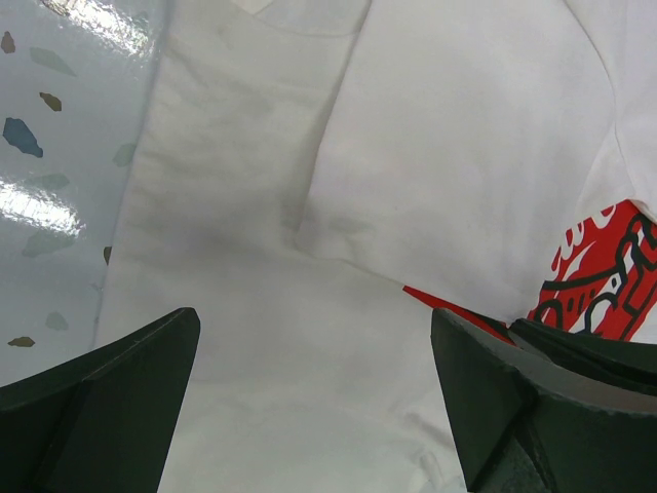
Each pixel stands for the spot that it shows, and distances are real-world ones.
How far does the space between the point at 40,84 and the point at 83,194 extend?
4.3 centimetres

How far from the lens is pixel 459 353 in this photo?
11.6 centimetres

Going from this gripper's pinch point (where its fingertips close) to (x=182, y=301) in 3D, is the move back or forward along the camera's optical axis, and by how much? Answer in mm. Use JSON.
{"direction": "forward", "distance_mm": 44}

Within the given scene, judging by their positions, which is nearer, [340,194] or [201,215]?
[201,215]

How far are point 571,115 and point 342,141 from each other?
0.165 m

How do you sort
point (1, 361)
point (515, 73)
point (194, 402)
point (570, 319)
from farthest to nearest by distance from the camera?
point (570, 319) > point (515, 73) > point (194, 402) > point (1, 361)

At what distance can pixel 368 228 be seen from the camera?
0.222 metres

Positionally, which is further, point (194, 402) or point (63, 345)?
point (194, 402)

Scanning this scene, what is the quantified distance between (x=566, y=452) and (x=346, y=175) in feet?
0.537

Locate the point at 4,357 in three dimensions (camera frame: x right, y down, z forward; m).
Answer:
(-0.141, 0.046, 0.169)

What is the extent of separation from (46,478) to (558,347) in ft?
0.719

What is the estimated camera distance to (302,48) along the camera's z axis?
0.598 ft

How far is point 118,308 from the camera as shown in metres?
0.181

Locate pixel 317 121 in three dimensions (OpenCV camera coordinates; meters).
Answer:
(-0.008, -0.062, 0.194)

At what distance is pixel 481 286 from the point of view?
0.268m

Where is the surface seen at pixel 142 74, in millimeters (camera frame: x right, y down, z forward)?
(-78, -71, 161)

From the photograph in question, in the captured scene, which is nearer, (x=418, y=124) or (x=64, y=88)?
(x=64, y=88)

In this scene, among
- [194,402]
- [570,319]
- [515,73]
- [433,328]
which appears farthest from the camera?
[570,319]

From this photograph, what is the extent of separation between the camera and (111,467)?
8.9cm

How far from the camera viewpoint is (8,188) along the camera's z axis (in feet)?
0.503

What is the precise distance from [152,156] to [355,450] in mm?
217

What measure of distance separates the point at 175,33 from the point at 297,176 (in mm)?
79

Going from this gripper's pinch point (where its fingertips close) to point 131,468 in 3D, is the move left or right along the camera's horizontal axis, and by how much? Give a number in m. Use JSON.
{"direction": "left", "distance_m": 0.042}

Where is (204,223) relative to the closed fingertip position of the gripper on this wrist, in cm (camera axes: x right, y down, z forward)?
(-5.3, -3.7, 3.8)

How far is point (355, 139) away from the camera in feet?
0.670

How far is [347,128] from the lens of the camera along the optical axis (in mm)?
201

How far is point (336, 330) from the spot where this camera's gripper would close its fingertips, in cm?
8.6
